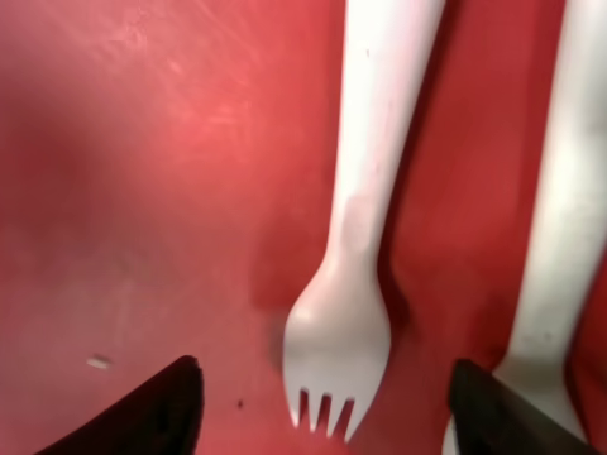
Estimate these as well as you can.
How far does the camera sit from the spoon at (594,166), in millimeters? 76 millimetres.
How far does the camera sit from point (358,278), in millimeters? 96 millimetres.
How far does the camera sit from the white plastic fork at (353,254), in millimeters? 95 millimetres.
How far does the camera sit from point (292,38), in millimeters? 88 millimetres.
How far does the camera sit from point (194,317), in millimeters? 117 millimetres.
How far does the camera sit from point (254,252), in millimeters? 106 millimetres.
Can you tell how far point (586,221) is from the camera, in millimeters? 80 millimetres.
